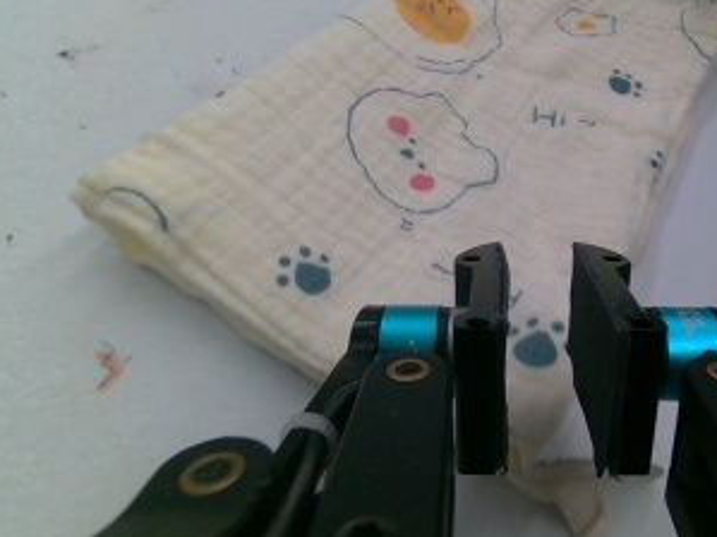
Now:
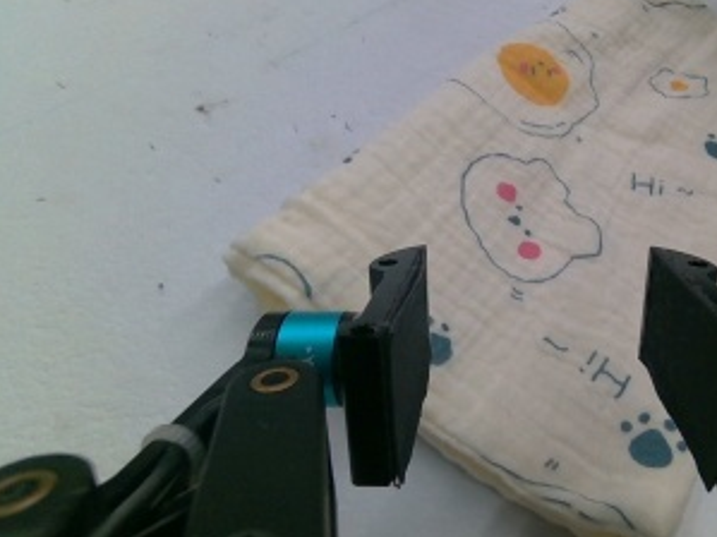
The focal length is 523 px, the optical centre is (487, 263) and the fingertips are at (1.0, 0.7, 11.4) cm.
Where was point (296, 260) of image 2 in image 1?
[149, 191]
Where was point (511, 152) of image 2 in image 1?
[405, 86]
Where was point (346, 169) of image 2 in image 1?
[216, 102]
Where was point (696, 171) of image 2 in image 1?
[599, 104]
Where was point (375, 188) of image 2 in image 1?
[248, 120]
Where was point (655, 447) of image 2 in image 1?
[542, 347]
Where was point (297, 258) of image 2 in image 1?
[150, 189]
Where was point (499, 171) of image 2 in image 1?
[391, 105]
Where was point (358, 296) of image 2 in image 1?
[224, 227]
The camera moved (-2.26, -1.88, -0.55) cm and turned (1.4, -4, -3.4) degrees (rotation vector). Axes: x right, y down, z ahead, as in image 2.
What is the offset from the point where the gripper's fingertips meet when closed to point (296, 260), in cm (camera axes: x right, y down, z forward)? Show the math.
In image 1: (149, 191)
Lens distortion: small
With the camera's turn undone = (149, 191) rotated by (-1.4, 4, 3.4) degrees = (204, 189)
Disparity in x = 204 − 296 = -92 px
Pixels from centre = 204 − 487 = -283 px
Depth = (focal length × move right − pixels from centre × move ahead) ÷ disparity = (523 × (-2.26) − (-283) × (-0.55)) ÷ (-92) = (-1181.98 − 155.65) ÷ (-92) = -1337.63 ÷ (-92) = 14.5 cm
Right of the camera = (x − centre x) × depth ÷ focal length = (296 − 487) × 14.5 ÷ 523 = -5.3 cm
Down from the camera = (y − centre y) × depth ÷ focal length = (260 − 263) × 14.5 ÷ 523 = -0.1 cm
Offset = (right, down, depth) − fingertips = (-5.3, -0.1, 14.5) − (1.0, 0.7, 11.4) = (-6.3, -0.8, 3.1) cm
If I closed now, would that point be between the fingertips? no
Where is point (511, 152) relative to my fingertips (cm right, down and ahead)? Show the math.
In image 1: (405, 86)
Lens distortion: small
With the camera's turn undone = (405, 86) rotated by (-1.4, 4, 3.4) degrees = (453, 98)
Disparity in x = 453 − 511 = -58 px
Pixels from centre = 453 − 487 = -34 px
Depth = (focal length × move right − pixels from centre × move ahead) ÷ disparity = (523 × (-2.26) − (-34) × (-0.55)) ÷ (-58) = (-1181.98 − 18.7) ÷ (-58) = -1200.68 ÷ (-58) = 20.7 cm
Right of the camera = (x − centre x) × depth ÷ focal length = (511 − 487) × 20.7 ÷ 523 = 0.9 cm
Down from the camera = (y − centre y) × depth ÷ focal length = (152 − 263) × 20.7 ÷ 523 = -4.4 cm
Offset = (right, down, depth) − fingertips = (0.9, -4.4, 20.7) − (1.0, 0.7, 11.4) = (-0.1, -5.1, 9.3) cm
If I closed now, would that point be between the fingertips? no
